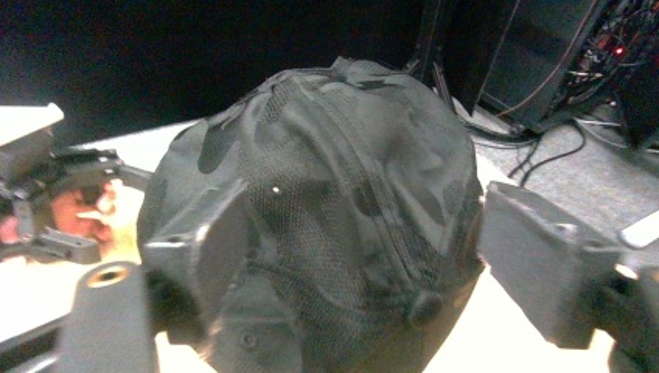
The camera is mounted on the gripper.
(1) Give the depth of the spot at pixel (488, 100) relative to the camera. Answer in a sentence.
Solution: In camera coordinates, the spot at pixel (488, 100) has a depth of 1.550 m.
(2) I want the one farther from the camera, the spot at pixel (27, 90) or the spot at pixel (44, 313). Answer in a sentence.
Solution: In this photo, of the spot at pixel (27, 90) and the spot at pixel (44, 313), the more distant one is the spot at pixel (27, 90).
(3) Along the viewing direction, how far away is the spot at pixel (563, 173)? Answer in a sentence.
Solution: From the viewpoint of this photo, the spot at pixel (563, 173) is 1.412 m away.
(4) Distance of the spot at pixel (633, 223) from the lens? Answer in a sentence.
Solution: From the viewpoint of this photo, the spot at pixel (633, 223) is 1.232 m away.
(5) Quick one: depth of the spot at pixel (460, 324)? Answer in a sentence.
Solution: The z-distance from the camera to the spot at pixel (460, 324) is 0.340 m.
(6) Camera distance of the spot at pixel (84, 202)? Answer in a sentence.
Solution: The range from the camera to the spot at pixel (84, 202) is 0.349 m.
